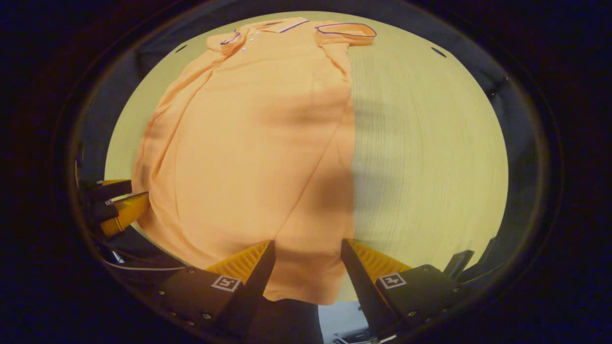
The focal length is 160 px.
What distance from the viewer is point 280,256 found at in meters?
0.128

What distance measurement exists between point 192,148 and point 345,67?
0.202 m

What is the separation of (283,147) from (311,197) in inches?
2.12

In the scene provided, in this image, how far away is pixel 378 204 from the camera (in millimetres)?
126

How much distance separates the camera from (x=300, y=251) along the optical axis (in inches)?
4.99

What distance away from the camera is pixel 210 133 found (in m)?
0.138

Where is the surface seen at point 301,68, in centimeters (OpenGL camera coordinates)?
(-0.6, 13.6, -14.4)

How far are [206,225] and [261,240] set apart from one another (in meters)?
0.064

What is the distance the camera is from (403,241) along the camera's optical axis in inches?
4.64

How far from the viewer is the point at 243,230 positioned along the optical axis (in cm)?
13.0

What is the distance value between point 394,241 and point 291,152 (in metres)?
0.136

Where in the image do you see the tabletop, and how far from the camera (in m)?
(428,142), 0.127 m

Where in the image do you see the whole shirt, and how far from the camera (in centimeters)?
(248, 142), 13.5 centimeters

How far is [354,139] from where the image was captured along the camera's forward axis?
0.435ft

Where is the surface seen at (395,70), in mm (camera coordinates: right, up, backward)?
(123, 162, -145)

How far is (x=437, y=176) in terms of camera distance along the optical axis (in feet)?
0.398
